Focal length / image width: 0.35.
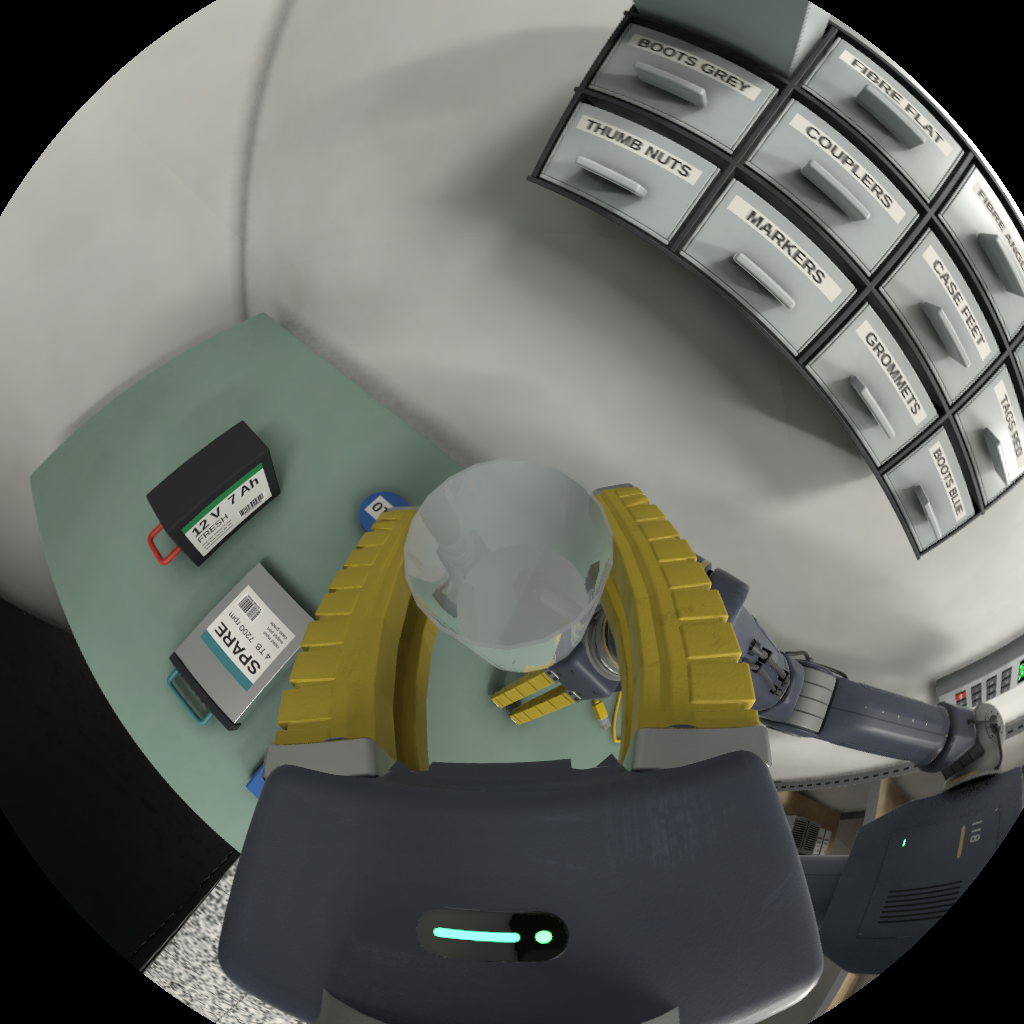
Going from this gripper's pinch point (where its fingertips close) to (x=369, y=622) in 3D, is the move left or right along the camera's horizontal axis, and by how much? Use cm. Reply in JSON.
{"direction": "left", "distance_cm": 3.8}

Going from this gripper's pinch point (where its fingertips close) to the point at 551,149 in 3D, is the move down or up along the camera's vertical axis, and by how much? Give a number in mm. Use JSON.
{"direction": "up", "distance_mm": 238}

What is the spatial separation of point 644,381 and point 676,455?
95 millimetres

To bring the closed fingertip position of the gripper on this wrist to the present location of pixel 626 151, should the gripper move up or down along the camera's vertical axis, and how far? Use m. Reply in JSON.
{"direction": "up", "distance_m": 0.219}

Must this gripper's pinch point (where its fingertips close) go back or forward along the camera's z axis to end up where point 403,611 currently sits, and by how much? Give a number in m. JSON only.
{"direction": "back", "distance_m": 0.044}

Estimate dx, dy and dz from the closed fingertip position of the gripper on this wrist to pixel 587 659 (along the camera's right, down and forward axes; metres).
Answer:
(0.063, 0.108, 0.131)

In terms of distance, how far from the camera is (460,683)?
0.377m

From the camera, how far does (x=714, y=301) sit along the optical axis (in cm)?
25.1

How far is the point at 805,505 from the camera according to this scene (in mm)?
314

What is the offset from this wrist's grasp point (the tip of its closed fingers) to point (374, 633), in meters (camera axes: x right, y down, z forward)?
(-0.035, 0.015, -0.065)

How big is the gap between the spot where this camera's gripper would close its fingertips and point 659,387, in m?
0.288

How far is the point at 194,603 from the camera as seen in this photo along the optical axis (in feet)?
0.949

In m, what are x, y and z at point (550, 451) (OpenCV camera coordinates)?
(0.052, -0.081, 0.473)

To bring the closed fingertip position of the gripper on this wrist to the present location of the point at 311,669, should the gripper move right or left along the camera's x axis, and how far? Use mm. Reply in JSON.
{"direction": "left", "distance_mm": 47}

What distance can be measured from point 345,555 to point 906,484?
54.9cm

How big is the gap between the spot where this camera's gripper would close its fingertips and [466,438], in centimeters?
42.0

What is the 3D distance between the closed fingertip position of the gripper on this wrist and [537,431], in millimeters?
341

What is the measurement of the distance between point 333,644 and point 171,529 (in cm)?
33.9

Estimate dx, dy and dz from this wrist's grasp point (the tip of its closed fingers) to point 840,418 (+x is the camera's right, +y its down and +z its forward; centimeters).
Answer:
(20.6, -7.4, 0.5)

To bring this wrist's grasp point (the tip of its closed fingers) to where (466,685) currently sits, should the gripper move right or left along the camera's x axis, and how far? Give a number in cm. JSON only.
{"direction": "left", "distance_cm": 5.3}
